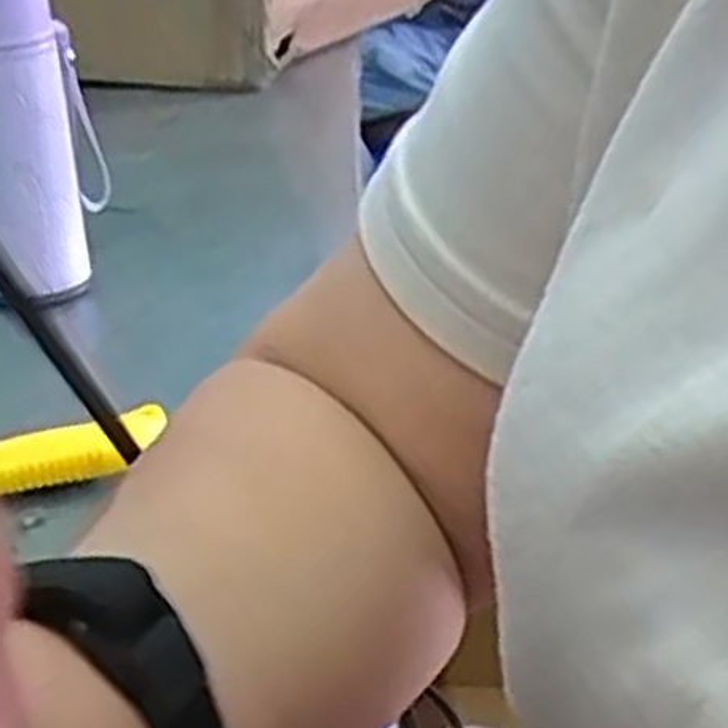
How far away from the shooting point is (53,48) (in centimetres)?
81.1

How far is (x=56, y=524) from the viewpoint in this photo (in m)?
0.570

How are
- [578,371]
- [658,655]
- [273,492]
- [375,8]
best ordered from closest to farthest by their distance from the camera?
1. [658,655]
2. [578,371]
3. [273,492]
4. [375,8]

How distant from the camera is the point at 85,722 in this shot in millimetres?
194

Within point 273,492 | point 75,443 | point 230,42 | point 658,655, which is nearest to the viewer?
point 658,655

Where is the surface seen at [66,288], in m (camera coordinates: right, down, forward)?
(-0.205, -0.053, 0.857)

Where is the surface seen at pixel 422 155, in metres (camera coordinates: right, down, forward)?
(0.013, -0.048, 0.298)

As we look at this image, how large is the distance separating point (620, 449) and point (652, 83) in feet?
0.215

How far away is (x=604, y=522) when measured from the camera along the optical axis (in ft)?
0.615

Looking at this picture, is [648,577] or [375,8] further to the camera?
[375,8]

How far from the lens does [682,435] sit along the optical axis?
17.8cm

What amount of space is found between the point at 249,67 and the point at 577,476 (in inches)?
51.63

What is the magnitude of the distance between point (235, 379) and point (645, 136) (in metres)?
0.142

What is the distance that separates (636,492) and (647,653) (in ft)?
0.075

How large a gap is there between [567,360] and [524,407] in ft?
0.037

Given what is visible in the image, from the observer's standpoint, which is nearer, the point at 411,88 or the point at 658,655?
the point at 658,655

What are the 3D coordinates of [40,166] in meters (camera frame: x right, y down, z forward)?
(-0.213, -0.130, 0.824)

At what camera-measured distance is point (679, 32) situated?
0.214 metres

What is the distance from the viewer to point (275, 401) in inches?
12.07

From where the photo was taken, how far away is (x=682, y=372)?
18.6 cm

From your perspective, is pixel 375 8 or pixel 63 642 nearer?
pixel 63 642

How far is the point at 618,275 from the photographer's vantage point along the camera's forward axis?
204mm

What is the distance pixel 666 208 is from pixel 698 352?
1.10 inches
